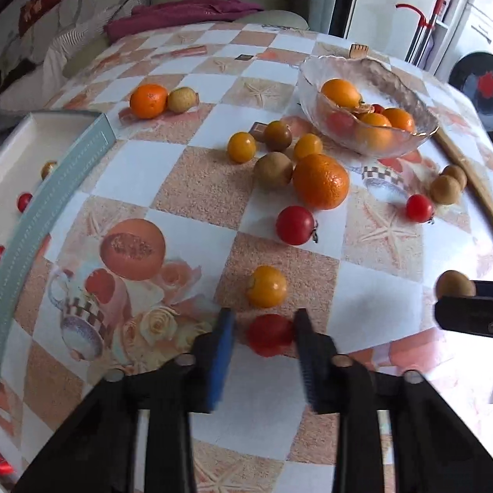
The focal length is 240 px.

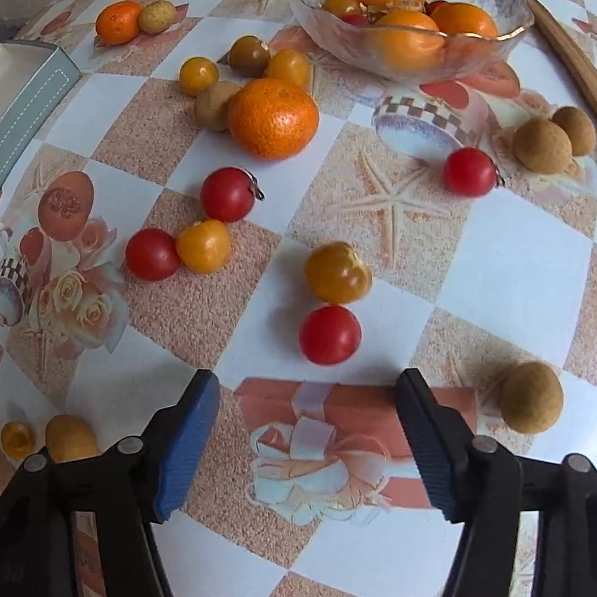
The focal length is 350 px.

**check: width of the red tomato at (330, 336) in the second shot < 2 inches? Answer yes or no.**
Yes.

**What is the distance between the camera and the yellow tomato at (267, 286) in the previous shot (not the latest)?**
About 4.6 inches.

